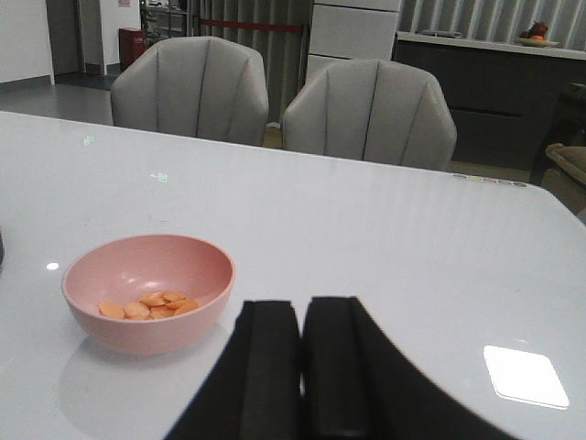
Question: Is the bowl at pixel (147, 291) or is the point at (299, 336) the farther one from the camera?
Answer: the bowl at pixel (147, 291)

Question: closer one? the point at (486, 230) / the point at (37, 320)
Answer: the point at (37, 320)

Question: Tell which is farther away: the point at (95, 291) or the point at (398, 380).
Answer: the point at (95, 291)

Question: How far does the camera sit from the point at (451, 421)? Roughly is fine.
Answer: approximately 70 millimeters

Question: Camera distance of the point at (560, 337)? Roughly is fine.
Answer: approximately 440 millimeters

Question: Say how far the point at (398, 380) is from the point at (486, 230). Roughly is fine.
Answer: approximately 631 millimeters

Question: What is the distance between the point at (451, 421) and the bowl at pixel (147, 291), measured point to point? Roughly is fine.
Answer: approximately 391 millimeters

